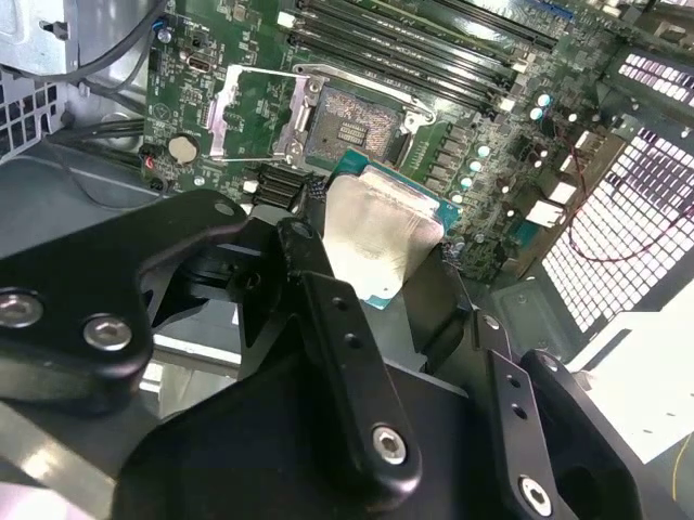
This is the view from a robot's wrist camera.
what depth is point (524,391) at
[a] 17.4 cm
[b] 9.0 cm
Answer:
[b]
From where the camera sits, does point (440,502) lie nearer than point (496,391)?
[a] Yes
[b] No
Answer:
[a]
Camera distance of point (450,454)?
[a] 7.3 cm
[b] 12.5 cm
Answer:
[a]
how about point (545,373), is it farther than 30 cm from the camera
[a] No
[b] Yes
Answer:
[a]
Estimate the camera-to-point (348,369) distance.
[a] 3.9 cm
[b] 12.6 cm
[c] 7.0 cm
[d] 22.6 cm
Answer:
[c]
